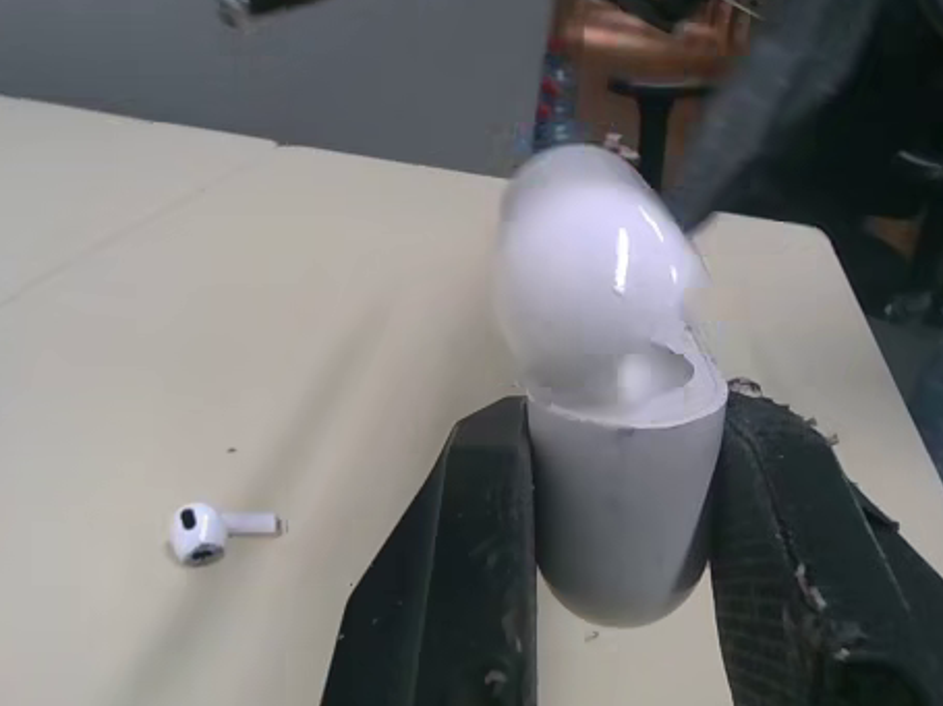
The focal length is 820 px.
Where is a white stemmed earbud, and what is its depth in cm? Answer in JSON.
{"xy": [199, 528], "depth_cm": 22.3}
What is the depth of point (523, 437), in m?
0.08
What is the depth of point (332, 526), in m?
0.25
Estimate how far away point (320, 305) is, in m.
0.37
